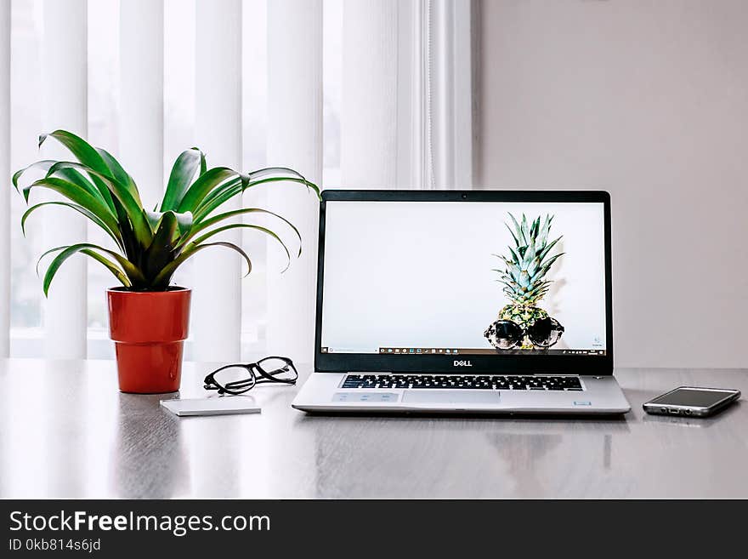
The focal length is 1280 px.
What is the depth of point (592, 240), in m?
1.578
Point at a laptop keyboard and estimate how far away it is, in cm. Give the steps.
Pixel: (466, 381)
Edges: (343, 381), (580, 383)
Size in pixels = √((580 − 343)² + (383 − 381)²) = 237 px
Actual size ≈ 27.7 cm
Distance = focal length × actual size / size in pixels = 1280 × 27.7 / 237 = 149.6 cm
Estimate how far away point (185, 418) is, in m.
1.423
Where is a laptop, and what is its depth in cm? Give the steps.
Pixel: (463, 305)
Edges: (318, 307), (611, 302)
Size in pixels = √((611 − 318)² + (307 − 302)²) = 293 px
Actual size ≈ 36.0 cm
Distance = focal length × actual size / size in pixels = 1280 × 36.0 / 293 = 157.3 cm
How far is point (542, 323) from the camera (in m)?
1.555
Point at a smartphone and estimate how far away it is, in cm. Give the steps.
Pixel: (692, 402)
Edges: (642, 406), (739, 396)
Size in pixels = √((739 − 642)² + (406 − 396)²) = 98 px
Actual size ≈ 11.1 cm
Distance = focal length × actual size / size in pixels = 1280 × 11.1 / 98 = 145.0 cm
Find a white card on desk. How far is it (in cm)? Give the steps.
Pixel: (212, 406)
Edges: (161, 405), (258, 406)
Size in pixels = √((258 − 161)² + (406 − 405)²) = 97 px
Actual size ≈ 11.0 cm
Distance = focal length × actual size / size in pixels = 1280 × 11.0 / 97 = 145.2 cm
